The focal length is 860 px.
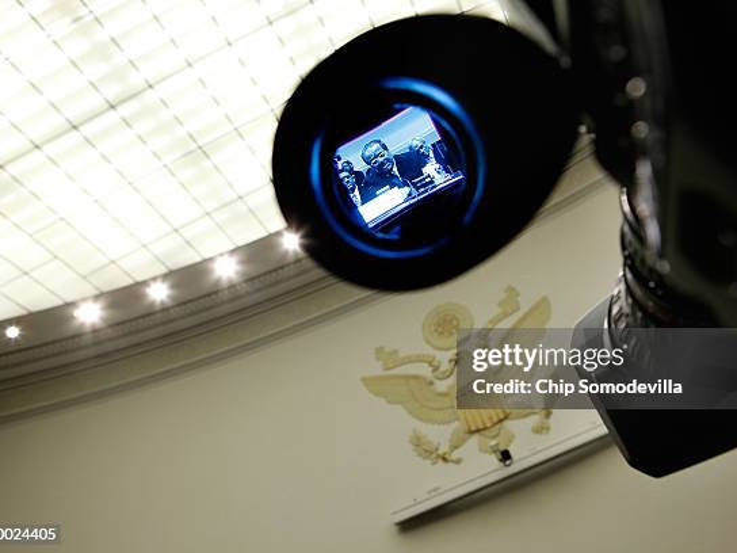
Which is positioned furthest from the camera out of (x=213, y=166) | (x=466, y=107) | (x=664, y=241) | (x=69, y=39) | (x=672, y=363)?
(x=213, y=166)

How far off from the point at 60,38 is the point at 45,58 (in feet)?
0.73

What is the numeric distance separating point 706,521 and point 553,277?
7.66 ft

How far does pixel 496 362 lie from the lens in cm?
734

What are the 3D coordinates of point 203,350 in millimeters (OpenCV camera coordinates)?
(-1608, 722, 8448)

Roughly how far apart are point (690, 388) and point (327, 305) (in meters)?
6.58

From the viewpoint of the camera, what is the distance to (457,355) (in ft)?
24.4

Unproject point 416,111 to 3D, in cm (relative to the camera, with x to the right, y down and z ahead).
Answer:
(6, -21, 111)

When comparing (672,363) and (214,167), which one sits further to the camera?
(214,167)

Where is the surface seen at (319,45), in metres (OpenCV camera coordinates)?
(-0.40, -1.88, 7.03)

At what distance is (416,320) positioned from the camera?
7.73 m

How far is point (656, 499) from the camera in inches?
249

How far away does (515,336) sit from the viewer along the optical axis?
7313 mm

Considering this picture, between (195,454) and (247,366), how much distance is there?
94 centimetres

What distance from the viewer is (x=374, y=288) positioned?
114 centimetres

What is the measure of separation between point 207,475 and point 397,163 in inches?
274

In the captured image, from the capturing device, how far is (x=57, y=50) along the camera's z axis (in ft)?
21.3

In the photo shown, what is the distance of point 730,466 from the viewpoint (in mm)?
6147

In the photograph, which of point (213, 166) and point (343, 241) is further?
point (213, 166)

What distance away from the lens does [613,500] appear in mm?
6464

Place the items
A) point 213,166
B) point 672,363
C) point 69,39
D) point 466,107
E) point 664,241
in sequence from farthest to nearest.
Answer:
point 213,166, point 69,39, point 672,363, point 466,107, point 664,241

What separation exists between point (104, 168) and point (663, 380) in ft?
21.3

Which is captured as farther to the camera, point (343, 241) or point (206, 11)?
point (206, 11)
